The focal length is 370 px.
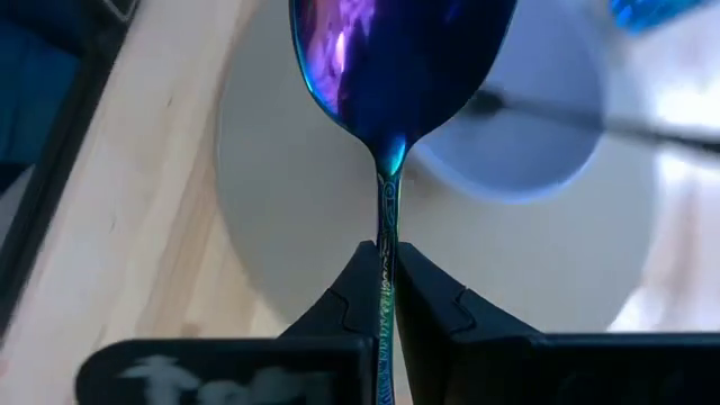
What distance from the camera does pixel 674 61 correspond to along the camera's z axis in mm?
338

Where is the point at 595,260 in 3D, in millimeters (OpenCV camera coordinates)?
(201, 51, 308)

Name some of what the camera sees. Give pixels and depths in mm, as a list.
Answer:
- iridescent blue-purple spoon [387, 68]: 101 mm
- lilac bowl [529, 146]: 254 mm

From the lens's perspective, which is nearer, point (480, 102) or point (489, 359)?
point (489, 359)

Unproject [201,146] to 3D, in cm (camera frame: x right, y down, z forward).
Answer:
(-11.2, -3.8, 26.3)

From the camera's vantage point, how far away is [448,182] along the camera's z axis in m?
0.207

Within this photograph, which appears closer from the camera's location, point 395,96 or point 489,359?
point 489,359

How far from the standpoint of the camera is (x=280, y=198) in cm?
26.8

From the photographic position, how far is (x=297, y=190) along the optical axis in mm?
270

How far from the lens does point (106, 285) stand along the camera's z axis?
0.813ft

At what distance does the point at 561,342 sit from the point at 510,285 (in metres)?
0.282

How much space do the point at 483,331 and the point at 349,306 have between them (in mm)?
24

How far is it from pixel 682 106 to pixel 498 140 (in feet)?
0.690

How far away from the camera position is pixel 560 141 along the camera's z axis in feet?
0.792

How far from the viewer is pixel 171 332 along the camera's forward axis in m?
0.252

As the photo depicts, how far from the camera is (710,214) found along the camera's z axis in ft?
1.085

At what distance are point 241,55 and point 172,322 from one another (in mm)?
197

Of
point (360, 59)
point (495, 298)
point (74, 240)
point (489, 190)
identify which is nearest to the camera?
point (360, 59)
